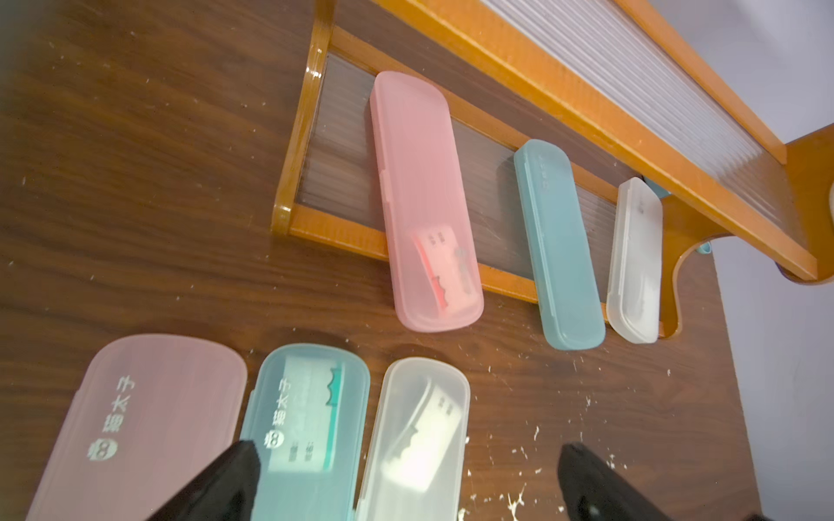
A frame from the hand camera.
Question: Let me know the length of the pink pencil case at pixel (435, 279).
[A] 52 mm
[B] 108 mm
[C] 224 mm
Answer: C

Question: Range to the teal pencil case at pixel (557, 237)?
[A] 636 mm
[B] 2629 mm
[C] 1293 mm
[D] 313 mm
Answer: D

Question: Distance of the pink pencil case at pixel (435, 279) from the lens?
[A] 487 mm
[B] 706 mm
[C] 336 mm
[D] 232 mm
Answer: D

